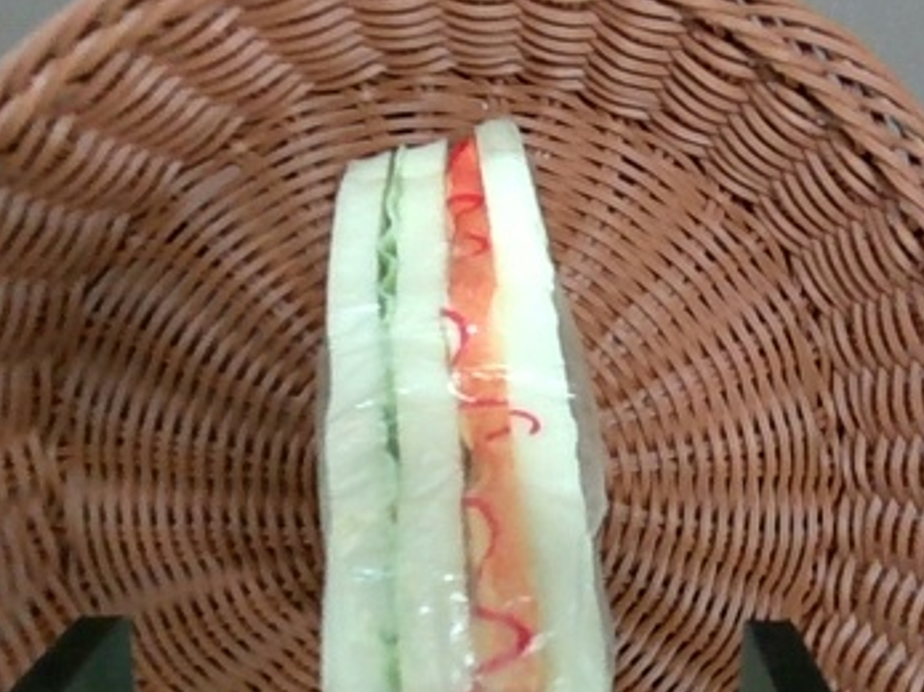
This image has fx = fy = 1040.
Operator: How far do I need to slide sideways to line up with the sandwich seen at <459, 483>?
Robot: 0.1 centimetres to the right.
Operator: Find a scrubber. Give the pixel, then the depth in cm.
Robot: Not visible.
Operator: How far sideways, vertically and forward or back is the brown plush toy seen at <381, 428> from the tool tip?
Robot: No brown plush toy visible.
